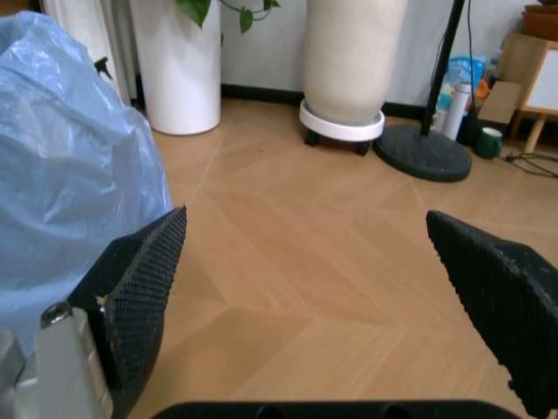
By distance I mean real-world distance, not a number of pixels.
How far apart, point to point, are pixel (181, 307) and pixel (268, 152)?
It comes to 69.8 centimetres.
How much distance separates the camera from pixel (523, 236)?
Somewhere near 89.9 centimetres.
For this image, determine the depth of pixel (443, 294).
Somewhere near 71.2 centimetres.
Find the distance between pixel (241, 230) and the camera.
The camera is 83.1 centimetres from pixel (241, 230).
depth of pixel (181, 307)
It's 63.0 centimetres away.
How far away from the viewer does pixel (412, 23) sit?
About 146.3 centimetres from the camera.
Give the 3D distance separating pixel (241, 230) and pixel (323, 313).
The distance is about 30.9 centimetres.
Is pixel (268, 152) nearer to the point the photo was taken from than pixel (323, 313)? Return a boolean.
false
